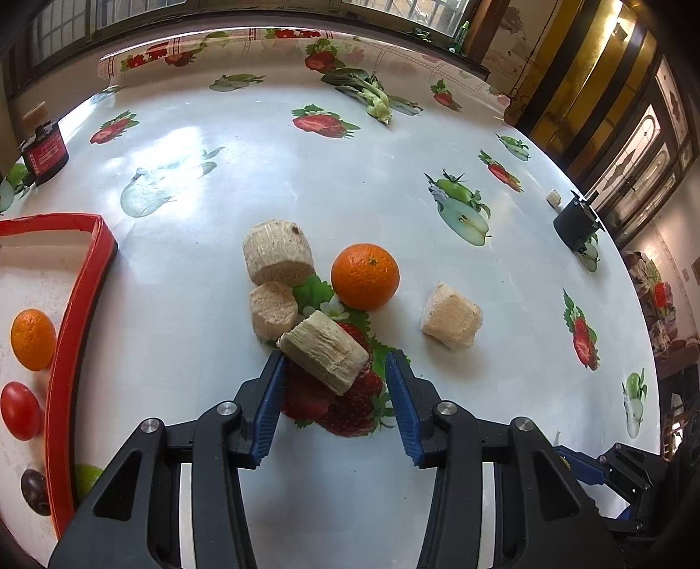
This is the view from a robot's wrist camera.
Input: How far from the camera would you say the spot at (499, 388) is (mm)? Reply in plain English.
Output: Seen from the camera, the spot at (499, 388) lies at a depth of 144 mm.
Input: Tell me how far into the scene the spot at (378, 478) sits, measured from the camera. Measure in mm. Reply in plain English.
Output: From the viewpoint of this photo, the spot at (378, 478) is 106 mm away.
Input: Quick sanity check: the spot at (293, 218) more than 80 mm out from the camera? Answer yes or no.
Output: yes
Input: Please report the distance between the lens and the spot at (531, 408). Measure in mm. Reply in plain English.
Output: From the lens, the spot at (531, 408) is about 140 mm away.
